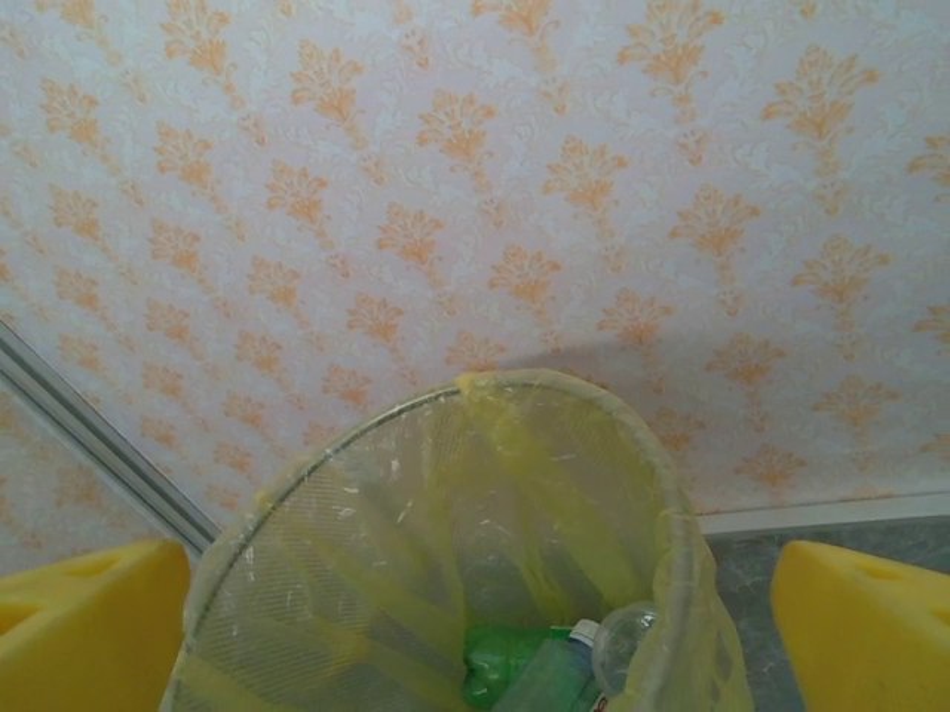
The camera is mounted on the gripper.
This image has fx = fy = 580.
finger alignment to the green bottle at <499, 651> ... Right 1cm, down 33cm.
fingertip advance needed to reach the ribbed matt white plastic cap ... 21cm.
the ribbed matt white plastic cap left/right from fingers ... Right 7cm.
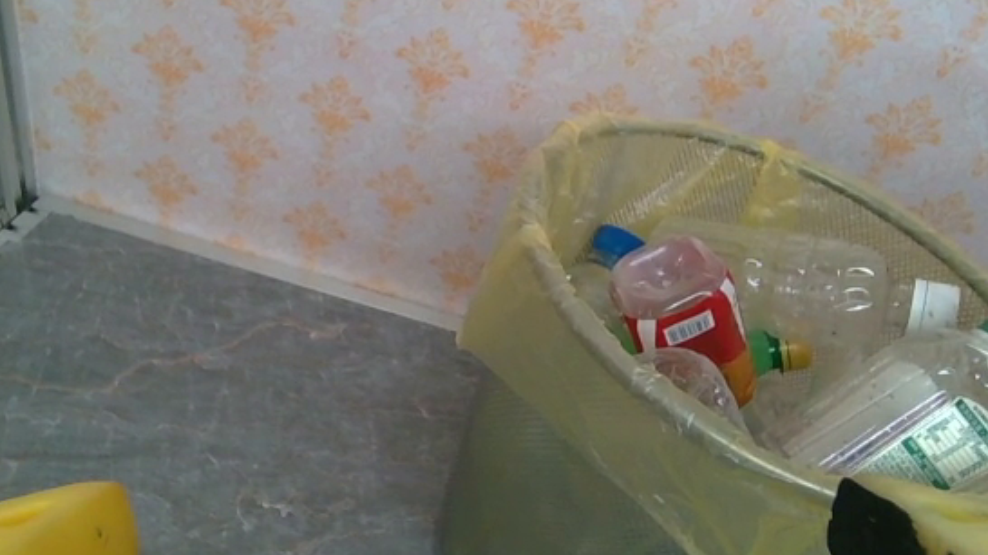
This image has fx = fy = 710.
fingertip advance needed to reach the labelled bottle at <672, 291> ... 25cm.
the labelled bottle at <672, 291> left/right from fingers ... Right 10cm.
